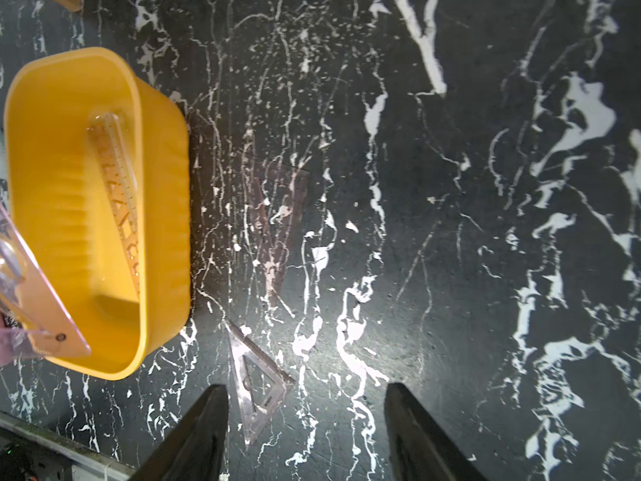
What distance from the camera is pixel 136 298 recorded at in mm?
283

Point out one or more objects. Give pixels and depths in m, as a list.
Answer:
- small triangular set square (256, 387): 0.252 m
- mustard-yellow storage box (167, 138): 0.218 m
- stencil ruler (117, 200): 0.281 m

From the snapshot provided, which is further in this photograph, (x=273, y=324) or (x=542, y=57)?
(x=273, y=324)

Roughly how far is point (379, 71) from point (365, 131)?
40 millimetres

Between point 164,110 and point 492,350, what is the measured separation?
30.4 cm

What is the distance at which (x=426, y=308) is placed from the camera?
0.20 m

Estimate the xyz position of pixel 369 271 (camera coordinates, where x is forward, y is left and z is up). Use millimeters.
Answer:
(215, -38, -23)

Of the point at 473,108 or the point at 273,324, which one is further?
the point at 273,324

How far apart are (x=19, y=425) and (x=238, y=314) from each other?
0.43 metres

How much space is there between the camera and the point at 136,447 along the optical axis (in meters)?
0.30

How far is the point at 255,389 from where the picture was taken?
0.25 metres

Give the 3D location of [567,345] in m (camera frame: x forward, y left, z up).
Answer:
(0.183, -0.160, -0.064)

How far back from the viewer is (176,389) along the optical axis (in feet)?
0.92

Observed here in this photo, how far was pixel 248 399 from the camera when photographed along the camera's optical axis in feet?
0.83

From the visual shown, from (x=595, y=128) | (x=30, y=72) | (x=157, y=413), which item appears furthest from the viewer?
(x=157, y=413)

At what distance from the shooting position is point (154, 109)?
0.20m

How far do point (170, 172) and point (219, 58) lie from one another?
10.7cm

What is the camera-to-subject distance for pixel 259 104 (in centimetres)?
23.2
